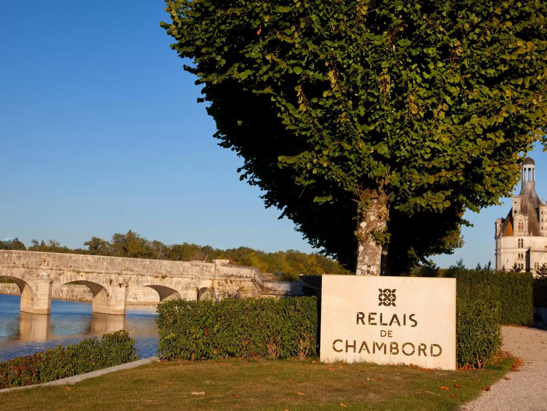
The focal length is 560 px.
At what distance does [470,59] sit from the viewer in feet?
35.2

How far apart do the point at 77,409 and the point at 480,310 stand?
8.06 m

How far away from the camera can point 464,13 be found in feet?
35.0

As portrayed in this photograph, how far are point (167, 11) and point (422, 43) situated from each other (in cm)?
522

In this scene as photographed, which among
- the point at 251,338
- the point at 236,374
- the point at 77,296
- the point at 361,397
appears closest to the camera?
the point at 361,397

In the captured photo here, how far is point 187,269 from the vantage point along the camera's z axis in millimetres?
37534

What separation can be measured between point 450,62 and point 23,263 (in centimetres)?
3099

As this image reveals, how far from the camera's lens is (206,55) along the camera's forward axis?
11.2 m

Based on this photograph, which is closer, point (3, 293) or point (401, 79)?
point (401, 79)

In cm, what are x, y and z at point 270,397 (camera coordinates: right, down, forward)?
(-4, 277, 813)

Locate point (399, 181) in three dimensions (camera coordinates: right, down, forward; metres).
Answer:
(2.64, -0.49, 11.70)

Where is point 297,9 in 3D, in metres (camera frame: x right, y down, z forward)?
(0.45, -3.63, 10.43)

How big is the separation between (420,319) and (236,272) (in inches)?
1035

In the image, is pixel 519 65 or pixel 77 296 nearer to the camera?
pixel 519 65

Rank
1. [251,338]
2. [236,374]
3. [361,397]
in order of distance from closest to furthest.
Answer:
[361,397] < [236,374] < [251,338]

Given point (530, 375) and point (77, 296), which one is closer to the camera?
point (530, 375)

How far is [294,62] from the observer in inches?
419

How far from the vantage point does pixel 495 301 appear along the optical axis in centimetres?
1231

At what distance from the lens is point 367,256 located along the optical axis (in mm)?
12415

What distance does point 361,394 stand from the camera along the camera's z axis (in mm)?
8384

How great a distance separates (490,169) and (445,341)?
3767mm

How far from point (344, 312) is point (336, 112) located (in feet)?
13.2

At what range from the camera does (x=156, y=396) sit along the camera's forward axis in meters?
8.08
